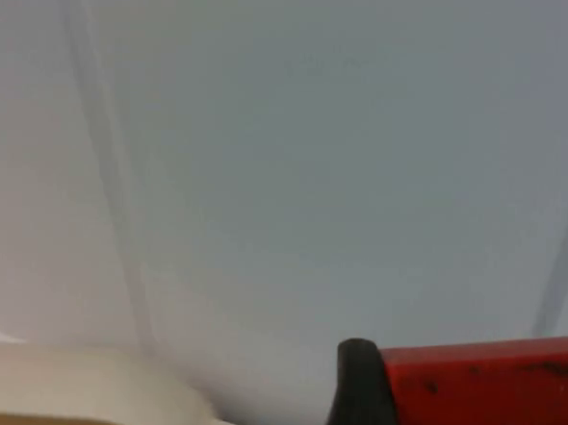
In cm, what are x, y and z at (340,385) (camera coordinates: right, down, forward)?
(1.0, 3.0, 10.0)

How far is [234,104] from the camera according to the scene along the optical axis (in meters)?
0.470

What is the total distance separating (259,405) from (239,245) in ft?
0.809

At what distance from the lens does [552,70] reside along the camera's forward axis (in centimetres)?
38.2

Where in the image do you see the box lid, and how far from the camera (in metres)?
(72, 389), 0.394 metres

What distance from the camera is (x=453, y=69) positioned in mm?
401

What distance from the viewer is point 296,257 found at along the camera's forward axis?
0.551 metres

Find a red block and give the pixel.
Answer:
(496, 389)

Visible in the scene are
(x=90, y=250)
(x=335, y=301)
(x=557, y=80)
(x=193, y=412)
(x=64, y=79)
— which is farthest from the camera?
(x=90, y=250)

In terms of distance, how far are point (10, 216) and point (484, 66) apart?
0.500 meters

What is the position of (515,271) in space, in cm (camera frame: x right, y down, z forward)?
(18.9, 4.8, 48.1)

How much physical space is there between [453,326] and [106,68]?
0.377 metres

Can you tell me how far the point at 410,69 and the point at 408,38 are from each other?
0.071 ft

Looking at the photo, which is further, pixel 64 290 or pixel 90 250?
pixel 64 290

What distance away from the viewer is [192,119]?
49.1 cm

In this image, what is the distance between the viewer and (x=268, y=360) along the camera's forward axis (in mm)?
654

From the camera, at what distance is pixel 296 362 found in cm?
64.2

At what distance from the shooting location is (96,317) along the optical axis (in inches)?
27.17

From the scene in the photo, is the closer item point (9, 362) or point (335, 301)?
point (9, 362)
